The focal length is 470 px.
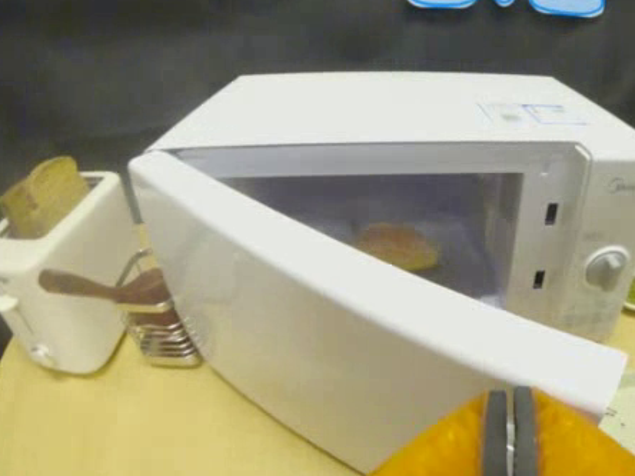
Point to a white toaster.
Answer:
[76,320]

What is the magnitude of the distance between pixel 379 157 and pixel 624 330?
38.4 cm

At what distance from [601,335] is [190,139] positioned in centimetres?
46.8

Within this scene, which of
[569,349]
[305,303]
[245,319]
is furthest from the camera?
[245,319]

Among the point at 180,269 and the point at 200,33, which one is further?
the point at 200,33

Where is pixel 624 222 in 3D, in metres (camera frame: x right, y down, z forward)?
(0.260, -0.012, 0.327)

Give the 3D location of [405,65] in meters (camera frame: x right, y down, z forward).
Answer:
(0.127, -0.317, 0.685)

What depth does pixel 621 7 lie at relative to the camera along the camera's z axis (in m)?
0.582

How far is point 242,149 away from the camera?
345 mm

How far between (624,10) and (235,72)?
691 mm

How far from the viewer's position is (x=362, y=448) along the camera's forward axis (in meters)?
0.286

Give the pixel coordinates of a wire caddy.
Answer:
[160, 330]

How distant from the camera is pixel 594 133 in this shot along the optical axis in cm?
32.9

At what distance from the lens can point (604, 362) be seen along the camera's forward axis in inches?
5.29

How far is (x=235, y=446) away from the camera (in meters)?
0.403

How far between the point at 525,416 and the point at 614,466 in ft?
0.110

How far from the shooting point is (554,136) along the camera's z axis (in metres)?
0.327

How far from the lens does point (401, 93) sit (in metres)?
0.457

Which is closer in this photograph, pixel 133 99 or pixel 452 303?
pixel 452 303
